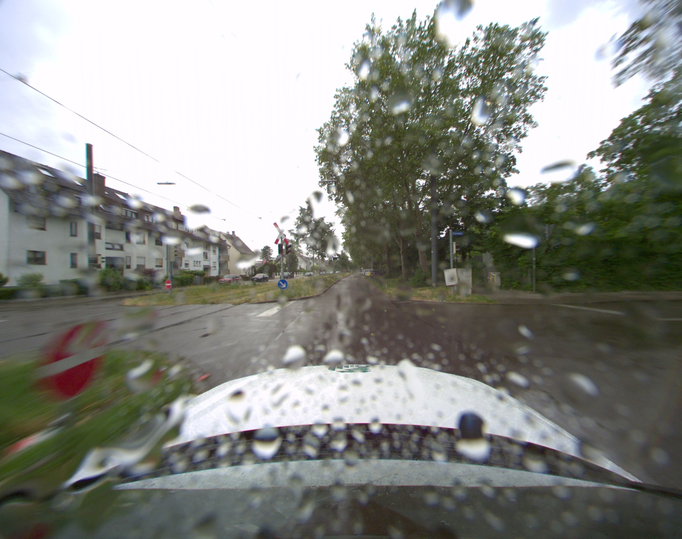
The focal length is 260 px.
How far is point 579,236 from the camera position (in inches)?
506

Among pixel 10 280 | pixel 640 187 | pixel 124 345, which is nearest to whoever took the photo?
pixel 124 345

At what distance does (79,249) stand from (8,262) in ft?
14.4

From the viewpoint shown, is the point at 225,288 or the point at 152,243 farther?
the point at 152,243

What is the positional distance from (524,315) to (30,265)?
32.4 m

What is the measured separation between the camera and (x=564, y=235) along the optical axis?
544 inches

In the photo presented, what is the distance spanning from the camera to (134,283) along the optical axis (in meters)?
23.2

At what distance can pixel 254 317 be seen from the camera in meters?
13.7

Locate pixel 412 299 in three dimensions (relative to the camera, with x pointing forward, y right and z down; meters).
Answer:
(14.46, 3.79, 1.74)

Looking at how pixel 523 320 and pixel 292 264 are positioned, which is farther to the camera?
pixel 292 264

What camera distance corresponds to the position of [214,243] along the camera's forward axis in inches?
1787

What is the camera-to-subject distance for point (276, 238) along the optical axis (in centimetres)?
1430

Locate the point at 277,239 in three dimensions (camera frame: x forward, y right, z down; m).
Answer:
(14.28, -3.80, -1.56)

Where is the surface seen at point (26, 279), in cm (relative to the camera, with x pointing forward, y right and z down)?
(1724, -2159, 74)

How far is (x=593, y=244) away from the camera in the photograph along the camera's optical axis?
514 inches

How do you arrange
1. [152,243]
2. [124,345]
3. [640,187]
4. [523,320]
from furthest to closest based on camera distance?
[152,243] > [640,187] > [523,320] > [124,345]

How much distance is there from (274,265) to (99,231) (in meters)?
22.2

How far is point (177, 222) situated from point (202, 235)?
717cm

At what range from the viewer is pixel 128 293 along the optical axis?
2231 centimetres

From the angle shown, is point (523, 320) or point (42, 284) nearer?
point (523, 320)

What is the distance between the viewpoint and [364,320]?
25.4 ft

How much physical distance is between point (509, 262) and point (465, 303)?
5.39 meters

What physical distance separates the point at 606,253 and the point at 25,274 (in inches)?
1503
